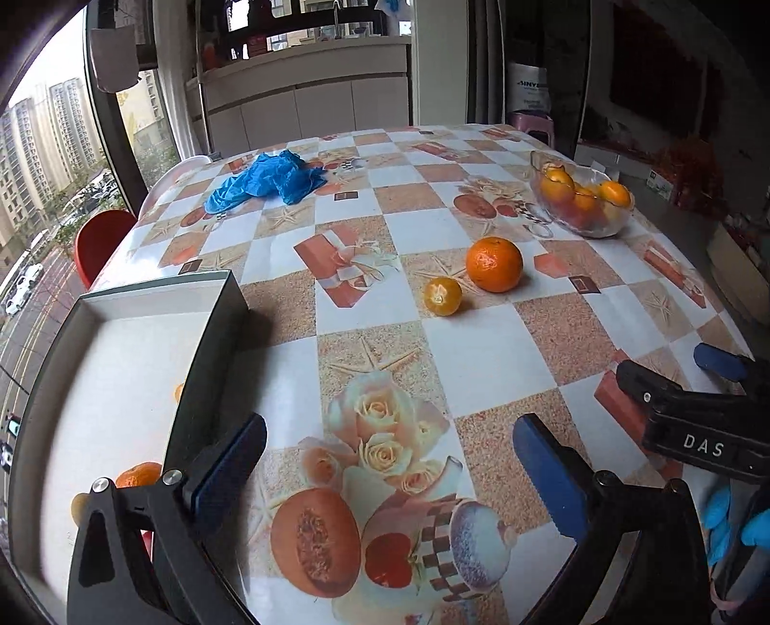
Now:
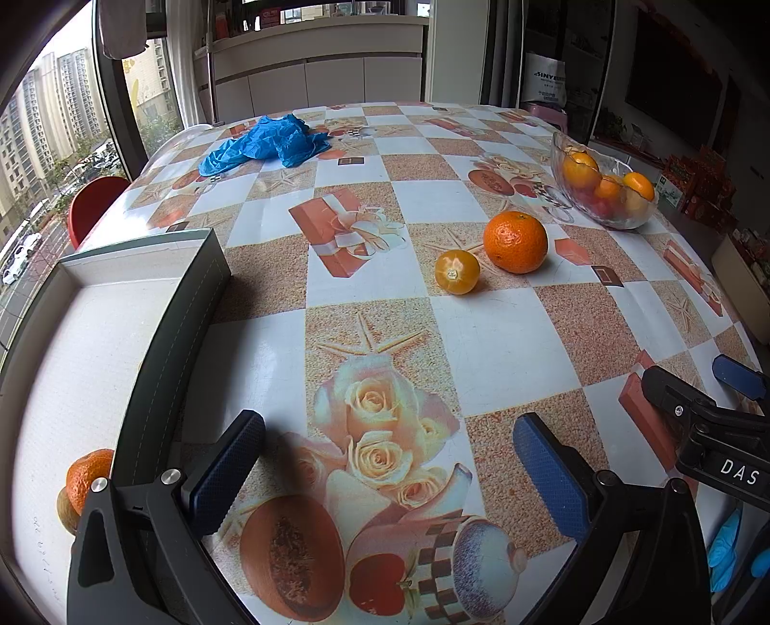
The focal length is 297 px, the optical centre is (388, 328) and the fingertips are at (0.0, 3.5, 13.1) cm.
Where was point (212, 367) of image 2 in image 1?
[239, 389]
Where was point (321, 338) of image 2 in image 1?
[331, 359]
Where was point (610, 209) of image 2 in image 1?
[588, 220]
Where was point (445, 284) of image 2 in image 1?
[433, 307]
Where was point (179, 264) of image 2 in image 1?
[200, 301]
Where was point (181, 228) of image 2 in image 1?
[197, 266]
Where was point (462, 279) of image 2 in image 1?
[447, 302]
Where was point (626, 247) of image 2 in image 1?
[605, 254]
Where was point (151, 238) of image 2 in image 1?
[172, 278]
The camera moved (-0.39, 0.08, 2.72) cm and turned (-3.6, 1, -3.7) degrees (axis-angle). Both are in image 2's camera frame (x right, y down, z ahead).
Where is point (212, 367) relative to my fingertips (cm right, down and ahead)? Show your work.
In image 1: (239, 389)
Lens distortion: too large to triangulate
Depth by eye ≈ 12.6 cm
Right of the camera ≈ -8.6 cm
Down from the camera ≈ 1.9 cm
Offset = (right, down, depth) - fingertips = (-8.6, 1.9, 12.6) - (0.0, 3.5, 13.1) = (-8.6, -1.6, -0.5) cm
Would closing now pinch that exact spot? no
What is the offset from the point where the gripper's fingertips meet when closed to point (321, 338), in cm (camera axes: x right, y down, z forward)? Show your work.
In image 1: (331, 359)
Lens distortion: small
Without the rotation = (331, 359) rotated by (3.6, -1, 3.7) degrees = (325, 336)
Disparity in x = 325 - 321 = 4 px, too small to triangulate
Depth by eye ≈ 13.6 cm
Right of the camera = (x - centre x) * depth / focal length = (321 - 388) * 13.6 / 297 = -3.1 cm
Down from the camera = (y - centre y) * depth / focal length = (338 - 328) * 13.6 / 297 = 0.5 cm
Offset = (right, down, depth) - fingertips = (-3.1, 0.5, 13.6) - (0.0, 3.5, 13.1) = (-3.1, -3.0, 0.5) cm
Would closing now pinch that exact spot? no
